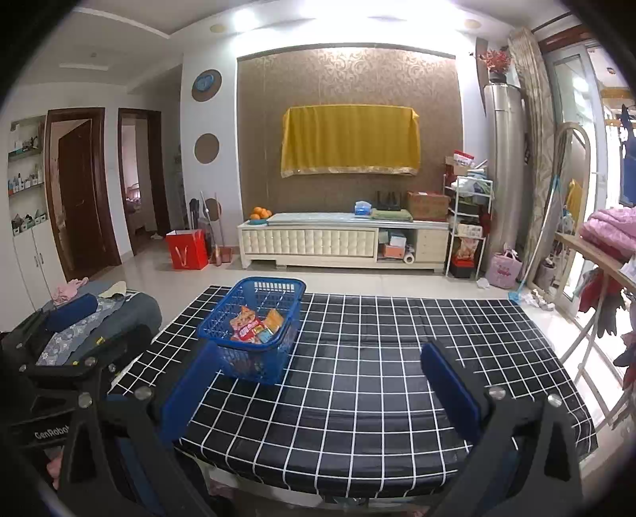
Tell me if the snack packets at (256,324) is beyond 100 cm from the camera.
No.
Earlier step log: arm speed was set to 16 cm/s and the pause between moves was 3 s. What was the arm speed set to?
The arm speed was set to 16 cm/s.
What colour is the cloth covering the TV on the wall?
Yellow
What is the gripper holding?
Nothing
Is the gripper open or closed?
Open
